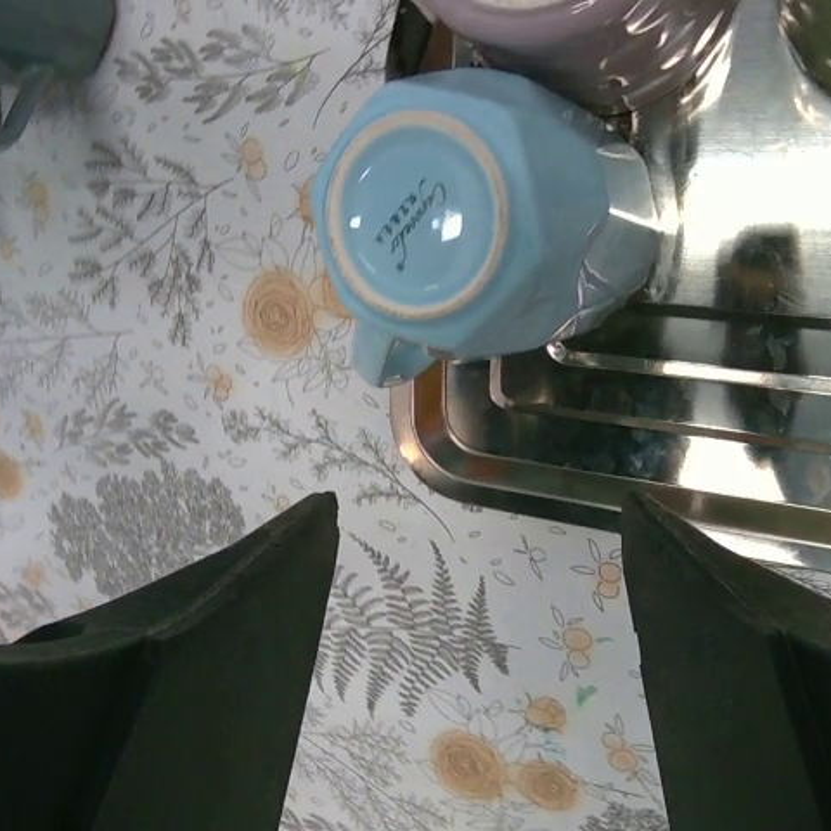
In the horizontal range covered by the purple mug located at <611, 56> and the blue mug located at <485, 212>, is the blue mug located at <485, 212> at the left or right end?
a: left
b: right

a: left

Adding atmospheric haze in post, where far objects fade toward gray, which of the handle located at <385, 359> or the blue mug located at <485, 212> would keep more of its original color?
a: the handle
b: the blue mug

b: the blue mug

To shift a zoomed-in viewing window from the purple mug located at <611, 56> over to the blue mug located at <485, 212>, would the window move right or left?
a: left
b: right

a: left

Taking the top-left corner as the origin, which would have the minimum y pixel coordinate, the handle located at <385, 359> or the purple mug located at <611, 56>?
a: the purple mug
b: the handle

a: the purple mug

If you crop this photo from the top edge downward, is the handle located at <385, 359> the last of the two to be cut away, compared with the blue mug located at <485, 212>?
a: yes
b: no

a: yes

